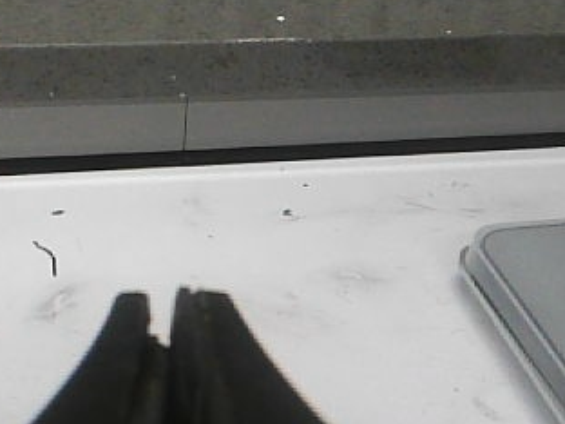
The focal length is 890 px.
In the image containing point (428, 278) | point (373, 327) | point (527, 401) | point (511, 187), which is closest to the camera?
point (527, 401)

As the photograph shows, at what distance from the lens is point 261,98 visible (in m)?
0.589

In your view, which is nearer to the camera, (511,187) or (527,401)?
(527,401)

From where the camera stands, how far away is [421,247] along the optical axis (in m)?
0.560

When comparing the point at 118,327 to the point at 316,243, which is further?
the point at 316,243

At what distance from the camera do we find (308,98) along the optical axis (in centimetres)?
59.8

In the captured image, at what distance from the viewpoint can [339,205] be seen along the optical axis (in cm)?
58.6

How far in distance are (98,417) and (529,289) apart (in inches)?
16.47

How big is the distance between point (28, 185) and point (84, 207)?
4.5 centimetres

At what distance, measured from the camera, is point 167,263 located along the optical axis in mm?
520

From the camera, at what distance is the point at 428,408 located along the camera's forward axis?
454mm

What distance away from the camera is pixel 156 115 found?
1.889 feet

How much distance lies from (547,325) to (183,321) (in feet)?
1.209

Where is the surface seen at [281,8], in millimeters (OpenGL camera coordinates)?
(0, 138, -600)

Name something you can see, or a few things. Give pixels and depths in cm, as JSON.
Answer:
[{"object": "scale", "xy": [555, 339], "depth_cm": 45.0}, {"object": "tabletop", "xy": [51, 254], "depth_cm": 51.4}]

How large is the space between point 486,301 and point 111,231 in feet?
0.718

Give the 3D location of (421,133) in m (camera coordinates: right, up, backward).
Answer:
(0.097, 0.056, -0.641)

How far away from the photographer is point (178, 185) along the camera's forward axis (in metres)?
0.585
